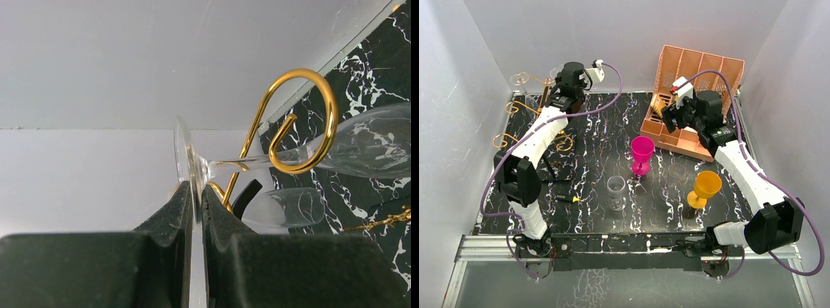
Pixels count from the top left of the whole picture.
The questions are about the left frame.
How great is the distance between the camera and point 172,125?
57.2 centimetres

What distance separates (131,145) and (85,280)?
52.4cm

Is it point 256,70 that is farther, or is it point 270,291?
point 256,70

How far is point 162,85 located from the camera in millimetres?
452

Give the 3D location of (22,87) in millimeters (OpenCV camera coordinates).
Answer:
(-284, -108, 395)

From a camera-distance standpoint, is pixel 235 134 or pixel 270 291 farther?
pixel 235 134

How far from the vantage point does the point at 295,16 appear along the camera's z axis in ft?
1.175

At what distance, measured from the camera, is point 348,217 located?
15.72 inches

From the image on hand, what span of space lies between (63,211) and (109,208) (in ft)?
0.251

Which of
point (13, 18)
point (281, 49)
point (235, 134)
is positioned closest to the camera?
point (13, 18)

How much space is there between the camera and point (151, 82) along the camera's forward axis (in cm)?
44.0

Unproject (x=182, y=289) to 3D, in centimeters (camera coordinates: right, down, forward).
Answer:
(-0.5, 3.5, 6.6)

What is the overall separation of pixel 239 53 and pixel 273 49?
0.188 ft

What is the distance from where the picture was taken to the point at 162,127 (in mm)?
574

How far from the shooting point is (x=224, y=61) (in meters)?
0.422

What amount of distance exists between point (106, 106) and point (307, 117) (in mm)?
381

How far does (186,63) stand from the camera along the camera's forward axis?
1.359ft
